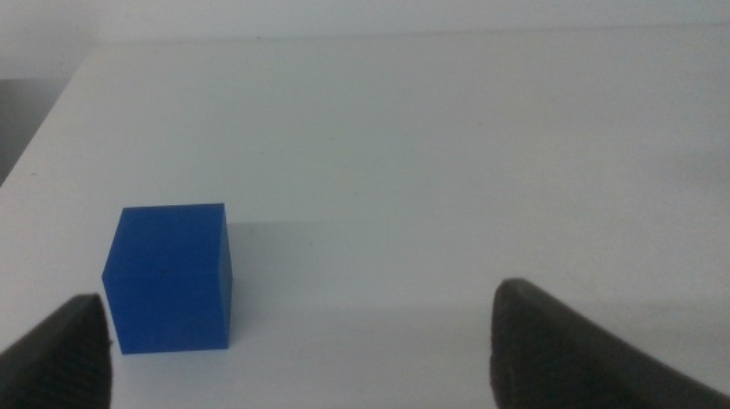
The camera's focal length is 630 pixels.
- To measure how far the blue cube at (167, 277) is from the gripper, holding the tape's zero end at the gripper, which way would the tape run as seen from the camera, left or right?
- left
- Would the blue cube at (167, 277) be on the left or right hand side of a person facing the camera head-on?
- right
